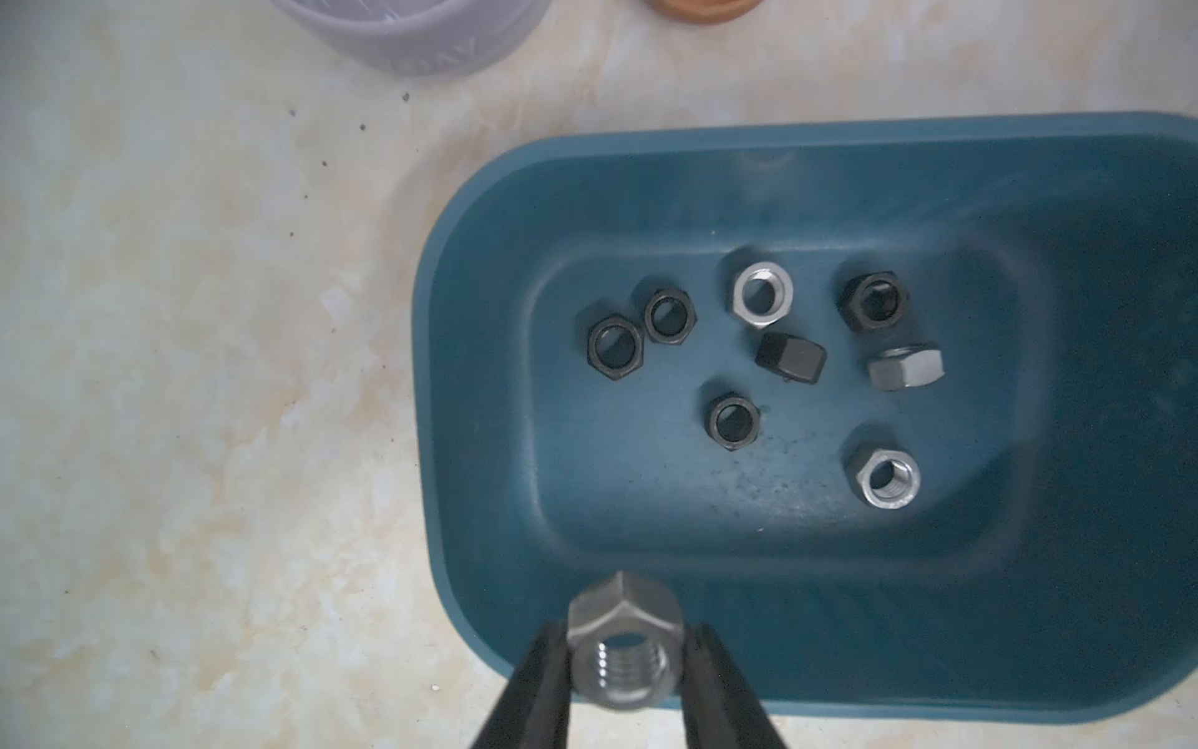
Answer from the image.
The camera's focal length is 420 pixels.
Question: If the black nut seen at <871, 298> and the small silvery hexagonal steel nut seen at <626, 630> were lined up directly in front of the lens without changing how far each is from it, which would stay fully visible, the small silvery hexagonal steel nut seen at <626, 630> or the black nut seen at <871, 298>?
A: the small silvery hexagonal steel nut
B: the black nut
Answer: A

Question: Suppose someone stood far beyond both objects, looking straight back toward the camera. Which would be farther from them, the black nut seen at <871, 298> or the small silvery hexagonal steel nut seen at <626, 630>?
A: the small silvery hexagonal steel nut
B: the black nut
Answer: A

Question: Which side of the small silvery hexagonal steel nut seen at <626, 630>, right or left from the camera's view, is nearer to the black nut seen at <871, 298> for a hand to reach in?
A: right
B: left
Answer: A

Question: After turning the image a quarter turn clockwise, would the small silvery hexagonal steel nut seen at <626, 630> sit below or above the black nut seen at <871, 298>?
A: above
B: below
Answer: A

